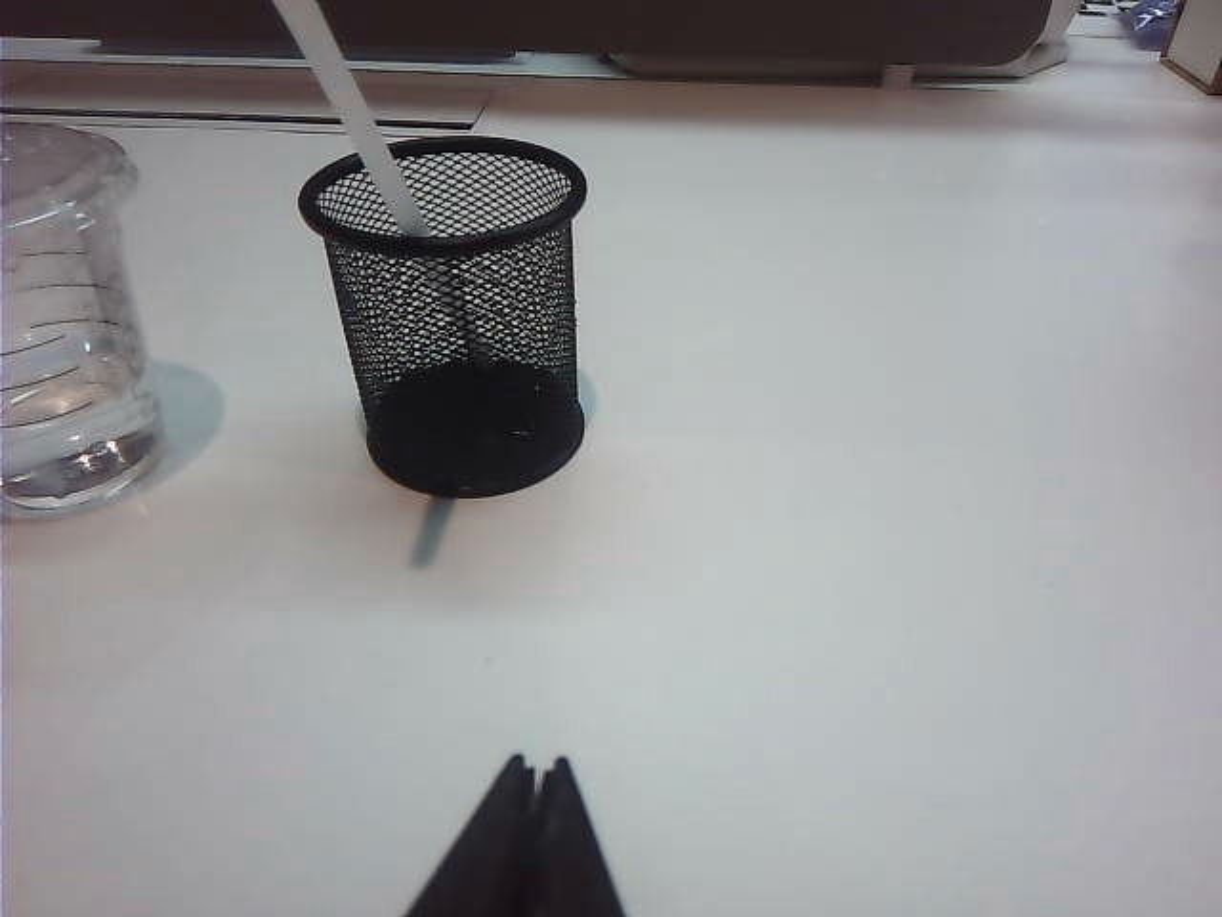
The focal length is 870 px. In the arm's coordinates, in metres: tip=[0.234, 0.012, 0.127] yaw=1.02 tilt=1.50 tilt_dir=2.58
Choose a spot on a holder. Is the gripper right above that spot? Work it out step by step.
Holder: at (457, 316)
Spot straight below the gripper: below the picture
Error right in the picture ≈ -0.045 m
Error up in the picture ≈ 0.190 m
Picture right, in the arm's axes = (cos(yaw), sin(yaw)) = (cos(1.02), sin(1.02)) = (0.523, 0.852)
Picture up, in the arm's axes = (-sin(yaw), cos(yaw)) = (-0.852, 0.523)
Move = error right · picture right + error up · picture up = -0.045 · (0.523, 0.852) + 0.190 · (-0.852, 0.523) = (-0.185, 0.061) m
Target = tip + move = (0.234, 0.012) + (-0.185, 0.061) = (0.049, 0.073) m
Length of the move = √((-0.185)² + 0.061²) = 0.195 m
Lined up (within 0.02 m)? 0.195 ≥ 0.02, so no
